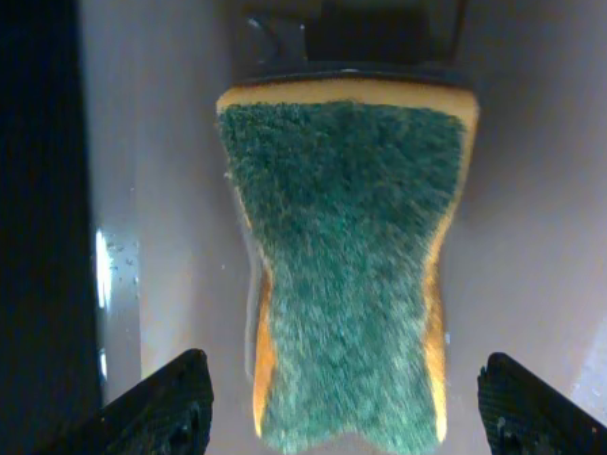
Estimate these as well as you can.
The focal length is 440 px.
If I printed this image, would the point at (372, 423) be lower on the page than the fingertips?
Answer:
yes
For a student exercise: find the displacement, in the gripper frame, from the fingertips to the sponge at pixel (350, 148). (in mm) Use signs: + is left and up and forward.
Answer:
(-2, +46, +15)
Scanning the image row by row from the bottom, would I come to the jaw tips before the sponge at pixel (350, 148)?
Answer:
yes
